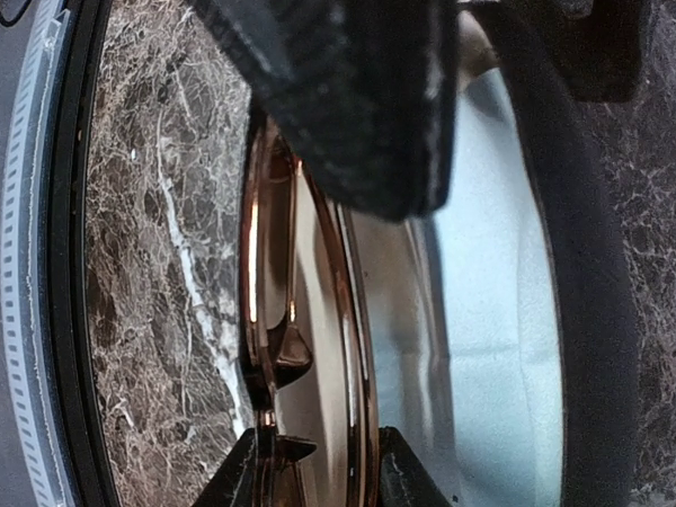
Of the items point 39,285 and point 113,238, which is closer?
point 113,238

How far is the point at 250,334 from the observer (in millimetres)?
79

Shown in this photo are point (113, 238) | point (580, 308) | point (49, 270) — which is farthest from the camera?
point (49, 270)

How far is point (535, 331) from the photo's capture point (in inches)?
4.08

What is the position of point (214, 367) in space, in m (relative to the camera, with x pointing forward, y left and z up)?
(0.145, 0.049, -0.046)

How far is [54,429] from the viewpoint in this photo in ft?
0.61

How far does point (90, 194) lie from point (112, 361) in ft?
0.29

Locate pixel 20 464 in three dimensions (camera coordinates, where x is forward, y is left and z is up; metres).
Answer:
(0.208, 0.257, -0.175)

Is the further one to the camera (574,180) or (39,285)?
(39,285)

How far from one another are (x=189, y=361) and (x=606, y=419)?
6.19 inches

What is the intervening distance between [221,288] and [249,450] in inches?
3.06

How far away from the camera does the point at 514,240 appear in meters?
0.11

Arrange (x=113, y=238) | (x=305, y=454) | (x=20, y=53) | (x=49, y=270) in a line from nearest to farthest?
(x=305, y=454), (x=113, y=238), (x=49, y=270), (x=20, y=53)

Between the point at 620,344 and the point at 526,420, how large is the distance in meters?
0.04

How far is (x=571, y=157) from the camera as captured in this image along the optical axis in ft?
0.34

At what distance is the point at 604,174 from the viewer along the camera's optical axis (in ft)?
0.33

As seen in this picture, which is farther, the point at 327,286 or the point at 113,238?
the point at 113,238

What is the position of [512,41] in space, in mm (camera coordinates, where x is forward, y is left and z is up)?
(109, -60, 72)

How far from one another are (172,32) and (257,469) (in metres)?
0.20

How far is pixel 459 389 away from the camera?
0.11 meters

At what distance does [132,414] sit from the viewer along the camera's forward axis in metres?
0.16

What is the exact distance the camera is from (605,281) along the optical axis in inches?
3.87

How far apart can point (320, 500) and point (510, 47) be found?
0.474 ft
